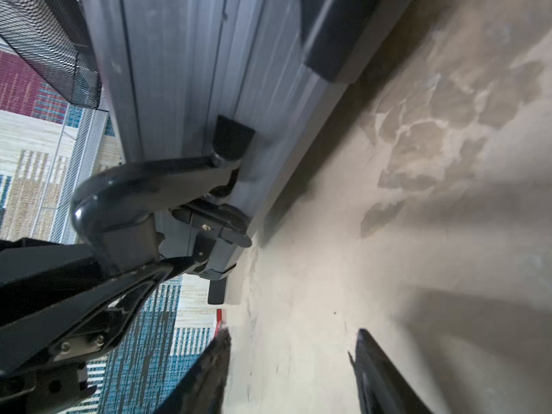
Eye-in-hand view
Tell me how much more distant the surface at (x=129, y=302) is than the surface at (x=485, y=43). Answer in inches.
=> approximately 3.7 inches
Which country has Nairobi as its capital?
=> Nairobi is the capital of Kenya.
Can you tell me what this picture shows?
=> It shows a ribbed grey metal-looking piece with black fittings beside a patchy beige surface, with a mesh item and a colourful patterned textile on the left and two dark gripper fingers at the bottom edge.
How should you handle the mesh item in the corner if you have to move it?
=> I should grip it gently by its rim so that the thin mesh doesn't bend.
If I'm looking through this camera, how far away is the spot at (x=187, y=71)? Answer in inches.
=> approximately 3.9 inches
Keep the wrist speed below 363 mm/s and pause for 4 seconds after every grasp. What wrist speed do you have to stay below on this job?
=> I have to stay below 363 mm/s.
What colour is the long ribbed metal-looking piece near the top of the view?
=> It is grey.
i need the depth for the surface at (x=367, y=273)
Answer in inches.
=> approximately 4.9 inches
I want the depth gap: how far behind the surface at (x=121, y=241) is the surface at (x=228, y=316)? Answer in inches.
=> approximately 14.0 inches
